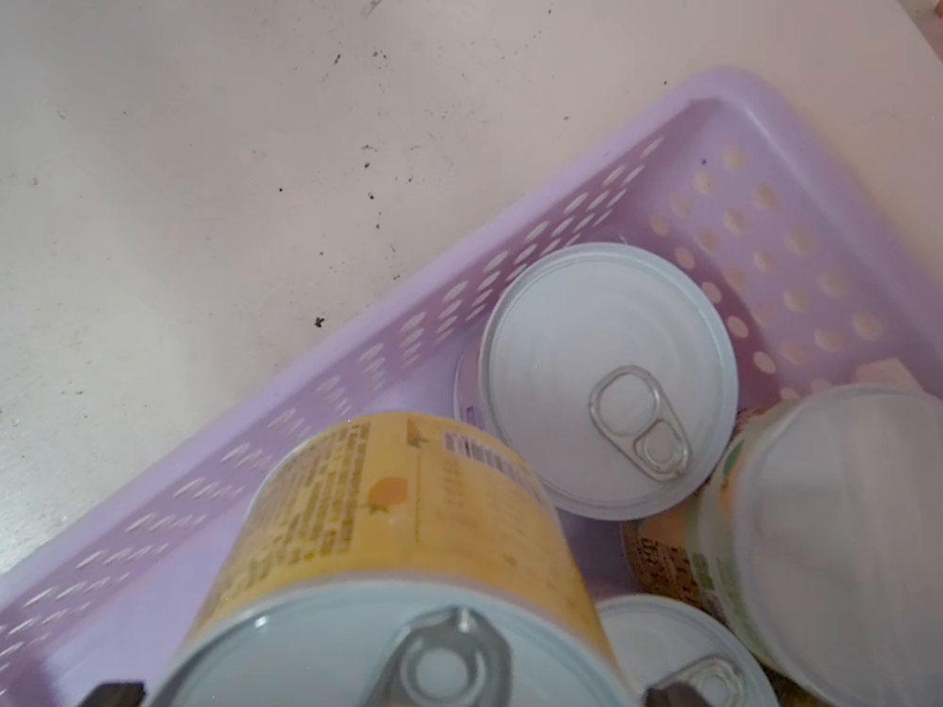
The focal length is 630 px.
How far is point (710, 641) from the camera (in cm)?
17.2
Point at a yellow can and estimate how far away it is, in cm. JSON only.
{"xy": [371, 612], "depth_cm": 8.8}
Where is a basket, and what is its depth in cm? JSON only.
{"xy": [715, 182], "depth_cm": 20.5}
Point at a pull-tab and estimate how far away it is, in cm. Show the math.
Pixel: (627, 405)
Edges: (612, 442), (672, 408)
Size in the image = √((672 - 612)² + (442 - 408)²) = 69 px
Real size ≈ 2.0 cm
Distance = focal length × real size / size in the image = 630 × 2.0 / 69 = 18.3 cm
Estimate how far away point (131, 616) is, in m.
0.223
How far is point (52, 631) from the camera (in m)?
0.206
